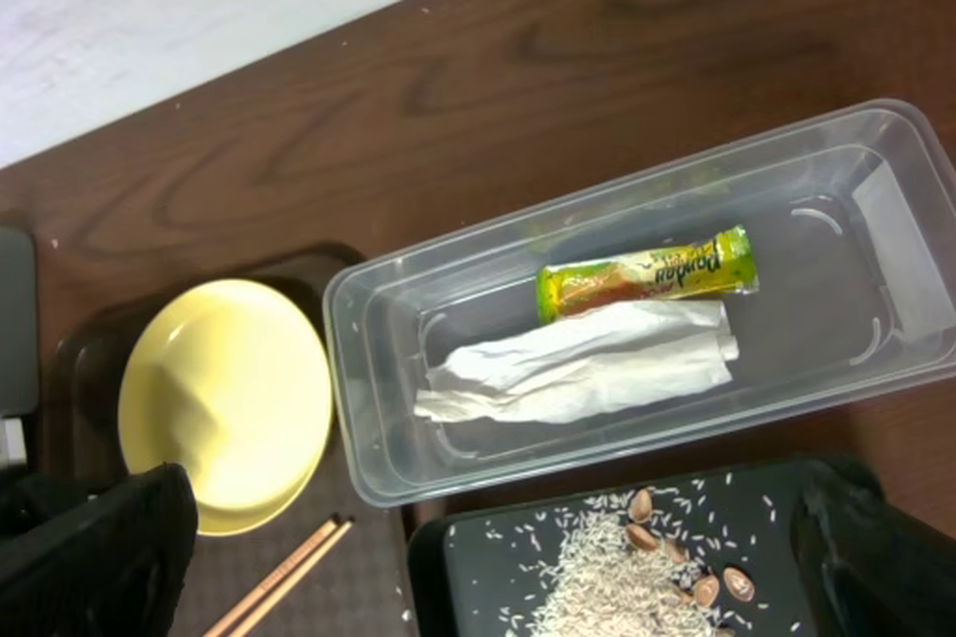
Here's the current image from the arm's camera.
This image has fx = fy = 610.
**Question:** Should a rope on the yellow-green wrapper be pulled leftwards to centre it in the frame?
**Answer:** Yes.

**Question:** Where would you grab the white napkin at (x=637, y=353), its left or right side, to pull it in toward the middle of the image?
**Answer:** Left.

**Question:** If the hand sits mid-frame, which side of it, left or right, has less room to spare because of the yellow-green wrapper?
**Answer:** Right.

